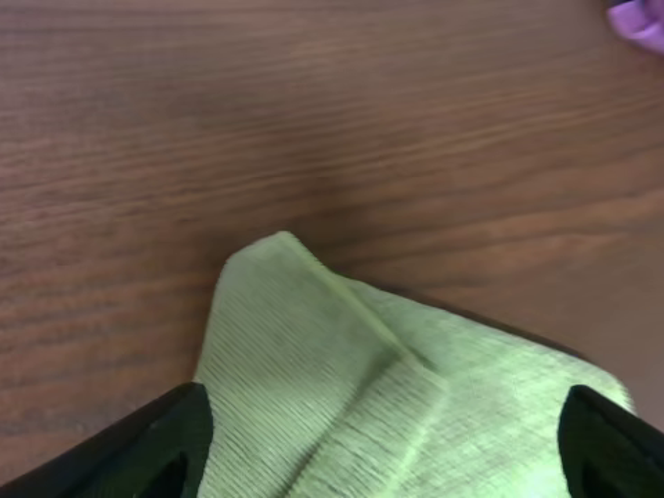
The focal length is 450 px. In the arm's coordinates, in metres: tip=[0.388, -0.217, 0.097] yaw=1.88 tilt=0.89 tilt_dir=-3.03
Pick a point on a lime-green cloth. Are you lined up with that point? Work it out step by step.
Lime-green cloth: at (381, 400)
Where the gripper would land if lowered straight down: (325, 425)
Offset right in the picture ~ 0.021 m
Offset up in the picture ~ 0.010 m
Picture right, in the arm's axes = (cos(yaw), sin(yaw)) = (cos(1.88), sin(1.88)) = (-0.304, 0.953)
Picture up, in the arm's axes = (-sin(yaw), cos(yaw)) = (-0.953, -0.304)
Move = offset right * picture right + offset up * picture up = 0.021 * (-0.304, 0.953) + 0.010 * (-0.953, -0.304) = (-0.016, 0.017) m
Goal = tip + move = (0.388, -0.217) + (-0.016, 0.017) = (0.372, -0.200) m
Length of the move = sqrt((-0.016)**2 + 0.017**2) = 0.023 m
Lined up (within 0.02 m)? 0.023 >= 0.02, so no
